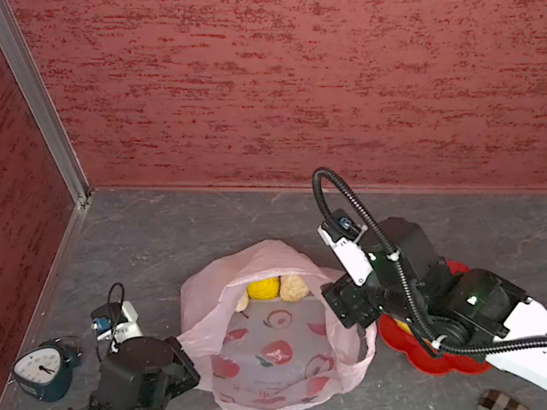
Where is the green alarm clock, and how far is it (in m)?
(44, 369), 0.899 m
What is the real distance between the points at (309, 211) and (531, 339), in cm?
77.0
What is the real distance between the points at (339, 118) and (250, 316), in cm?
45.1
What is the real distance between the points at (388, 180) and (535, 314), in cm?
78.2
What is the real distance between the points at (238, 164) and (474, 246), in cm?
56.0
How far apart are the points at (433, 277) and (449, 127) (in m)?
0.67
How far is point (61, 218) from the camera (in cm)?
120.6
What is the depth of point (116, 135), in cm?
115.3
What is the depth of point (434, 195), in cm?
124.2
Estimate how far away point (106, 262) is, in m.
1.11
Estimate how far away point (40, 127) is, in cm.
109.7
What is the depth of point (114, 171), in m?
1.23
